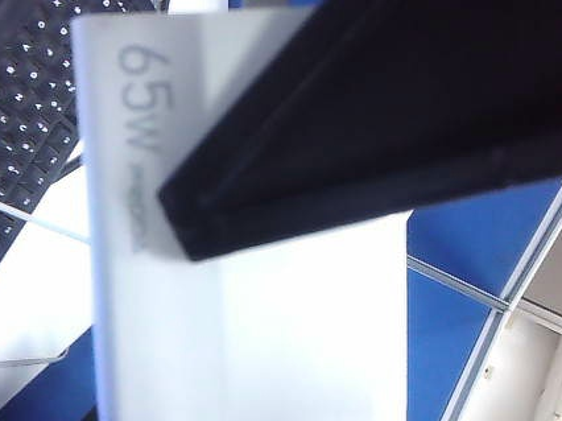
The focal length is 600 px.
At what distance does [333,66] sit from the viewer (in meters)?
0.07

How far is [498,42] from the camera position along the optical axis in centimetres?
6.2

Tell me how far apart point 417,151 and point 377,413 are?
0.04 metres

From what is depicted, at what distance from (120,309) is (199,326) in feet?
0.04

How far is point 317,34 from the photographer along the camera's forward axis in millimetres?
64

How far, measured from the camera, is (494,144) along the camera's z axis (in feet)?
0.21

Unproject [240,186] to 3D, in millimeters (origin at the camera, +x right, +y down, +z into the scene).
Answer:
(-5, -3, 70)

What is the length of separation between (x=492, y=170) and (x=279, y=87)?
0.97 inches

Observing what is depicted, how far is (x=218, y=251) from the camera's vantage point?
7.3 cm

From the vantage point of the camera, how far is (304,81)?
66mm

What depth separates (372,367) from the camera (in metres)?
0.08

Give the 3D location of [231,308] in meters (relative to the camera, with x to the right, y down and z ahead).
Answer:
(-0.006, 0.013, 0.078)

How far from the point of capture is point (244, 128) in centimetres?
6.9

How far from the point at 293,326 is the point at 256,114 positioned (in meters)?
0.03

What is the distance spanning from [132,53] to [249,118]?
1.8 centimetres

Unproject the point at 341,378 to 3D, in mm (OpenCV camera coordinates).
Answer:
(8, 22, 80)

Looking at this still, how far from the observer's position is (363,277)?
0.255 feet

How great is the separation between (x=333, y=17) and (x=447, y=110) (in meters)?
0.02
